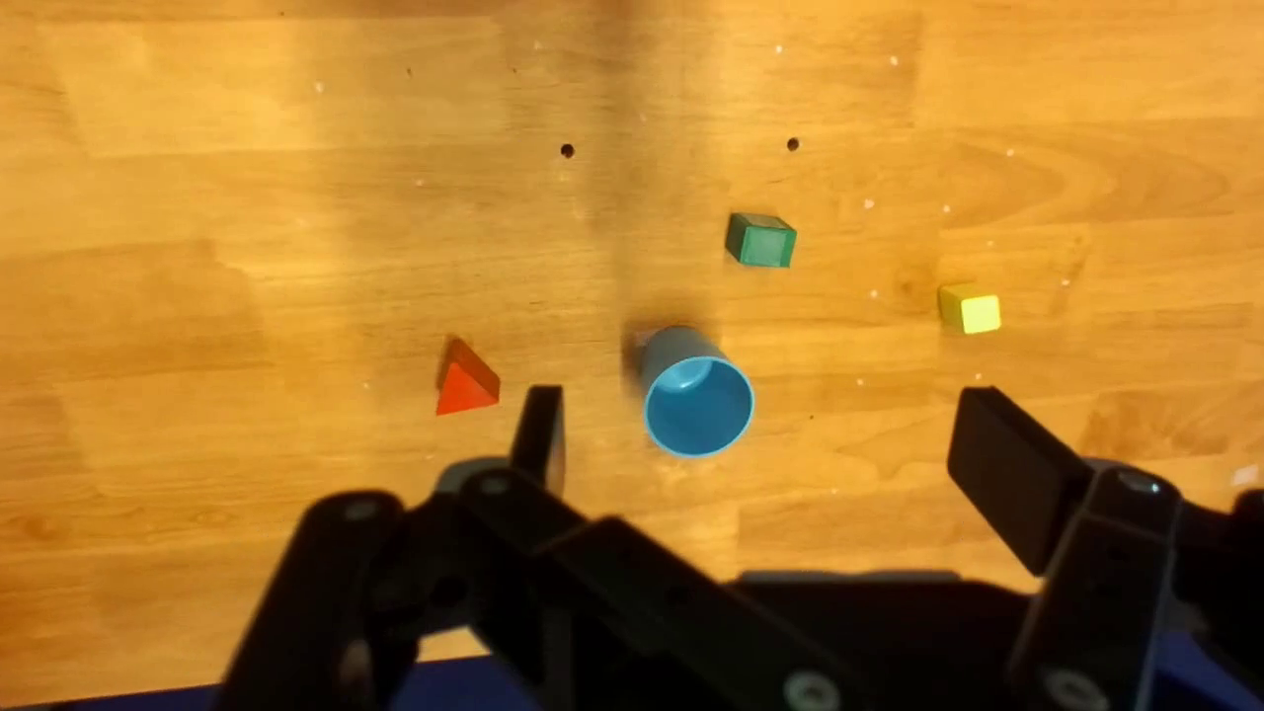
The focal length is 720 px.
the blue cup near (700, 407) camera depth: 58.6 centimeters.
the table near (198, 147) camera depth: 49.3 centimeters.
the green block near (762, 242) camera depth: 52.6 centimeters.
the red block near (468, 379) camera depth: 53.8 centimeters.
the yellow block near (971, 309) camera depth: 58.0 centimeters.
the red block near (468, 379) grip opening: 4.9 centimeters.
